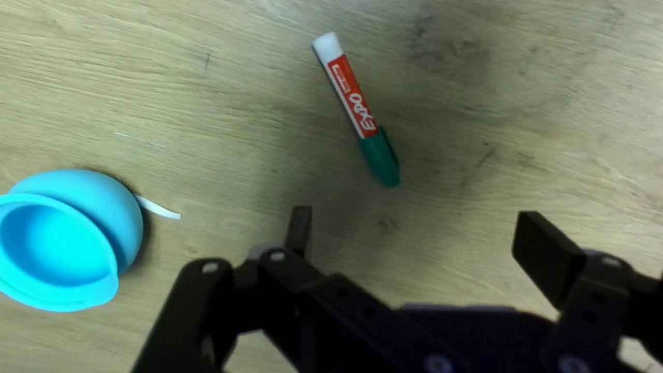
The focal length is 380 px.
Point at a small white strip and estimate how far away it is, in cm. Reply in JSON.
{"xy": [146, 203], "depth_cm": 34.2}
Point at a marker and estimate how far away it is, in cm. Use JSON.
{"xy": [374, 140], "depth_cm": 30.4}
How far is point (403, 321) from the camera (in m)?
0.080
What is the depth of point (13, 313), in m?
0.394
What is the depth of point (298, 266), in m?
0.111
